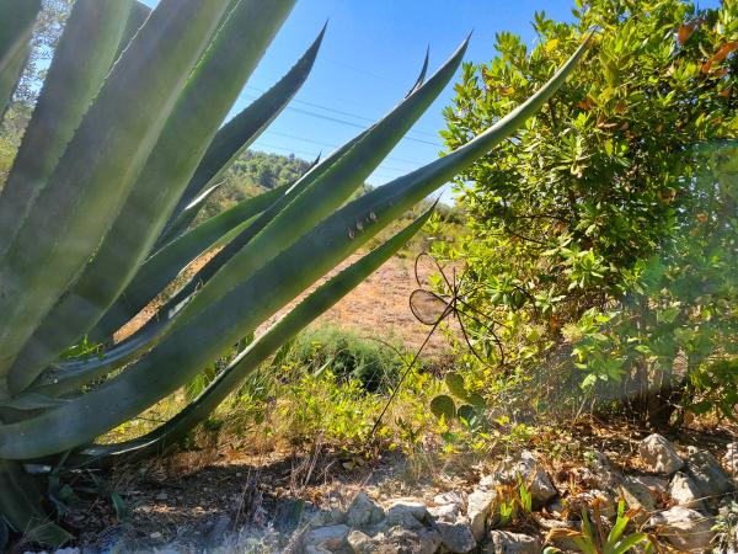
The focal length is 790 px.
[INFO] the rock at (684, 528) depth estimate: 2.30 m
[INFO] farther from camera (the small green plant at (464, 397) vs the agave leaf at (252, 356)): the small green plant
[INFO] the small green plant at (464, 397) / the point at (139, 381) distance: 1.30 m
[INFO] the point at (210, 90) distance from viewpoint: 1.88 m
